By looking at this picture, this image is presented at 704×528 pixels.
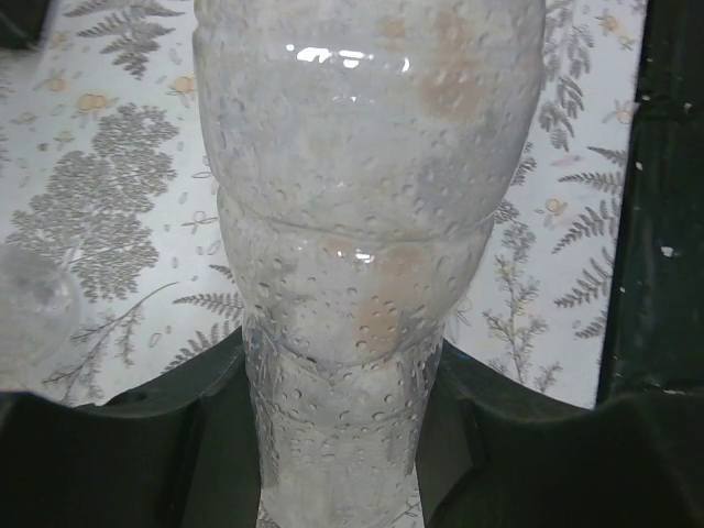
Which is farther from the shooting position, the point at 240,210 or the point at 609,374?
the point at 609,374

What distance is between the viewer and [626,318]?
0.778 ft

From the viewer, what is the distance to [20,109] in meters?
0.26

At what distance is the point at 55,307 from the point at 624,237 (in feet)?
1.07

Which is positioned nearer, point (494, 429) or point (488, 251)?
point (494, 429)

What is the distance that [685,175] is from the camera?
0.25 m

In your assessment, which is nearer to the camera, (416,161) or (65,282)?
(416,161)

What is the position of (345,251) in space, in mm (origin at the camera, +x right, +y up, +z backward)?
(0, 3, -69)

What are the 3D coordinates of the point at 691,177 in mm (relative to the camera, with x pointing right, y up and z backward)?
(205, 53, -251)

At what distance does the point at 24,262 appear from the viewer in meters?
0.24

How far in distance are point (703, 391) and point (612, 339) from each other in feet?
0.17

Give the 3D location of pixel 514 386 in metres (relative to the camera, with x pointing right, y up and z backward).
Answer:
(0.033, -0.023, -0.082)

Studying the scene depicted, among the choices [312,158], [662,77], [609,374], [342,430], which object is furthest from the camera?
[662,77]

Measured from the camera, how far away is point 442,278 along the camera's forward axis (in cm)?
7.7

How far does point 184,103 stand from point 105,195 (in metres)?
0.07

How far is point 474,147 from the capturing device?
66mm

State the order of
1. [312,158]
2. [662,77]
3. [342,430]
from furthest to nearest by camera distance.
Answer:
[662,77] → [342,430] → [312,158]

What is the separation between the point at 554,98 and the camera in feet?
0.85

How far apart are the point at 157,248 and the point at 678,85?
328mm

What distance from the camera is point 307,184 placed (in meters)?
0.06

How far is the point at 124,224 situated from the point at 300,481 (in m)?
0.20

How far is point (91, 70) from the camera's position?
0.27 meters

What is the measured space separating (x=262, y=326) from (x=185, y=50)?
0.25 metres
